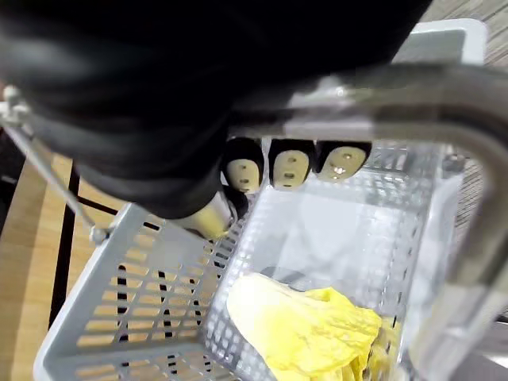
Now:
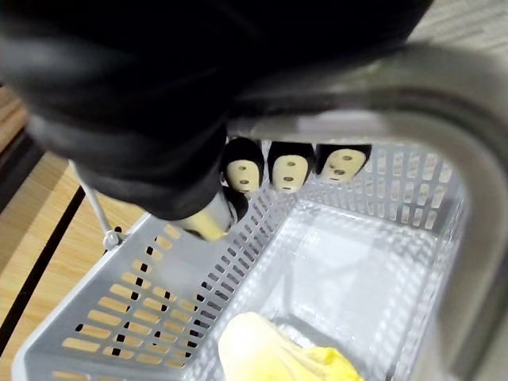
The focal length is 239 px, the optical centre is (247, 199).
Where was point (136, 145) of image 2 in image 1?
on the gripper
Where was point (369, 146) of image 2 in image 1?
on the gripper
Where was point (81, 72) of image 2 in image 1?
on the gripper
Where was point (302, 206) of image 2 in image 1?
hidden
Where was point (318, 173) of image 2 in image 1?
on the gripper
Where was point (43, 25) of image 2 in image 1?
on the gripper
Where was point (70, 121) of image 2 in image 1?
on the gripper
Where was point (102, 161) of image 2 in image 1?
on the gripper
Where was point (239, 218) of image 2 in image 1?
on the gripper
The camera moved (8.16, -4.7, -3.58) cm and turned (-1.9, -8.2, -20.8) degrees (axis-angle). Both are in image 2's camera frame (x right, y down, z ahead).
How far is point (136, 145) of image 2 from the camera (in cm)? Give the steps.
Same point in image 1: it moves with the camera, so can't triangulate
Estimated depth ≈ 5.5 cm
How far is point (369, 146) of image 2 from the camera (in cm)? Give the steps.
Same point in image 1: it moves with the camera, so can't triangulate
Estimated depth ≈ 9.6 cm
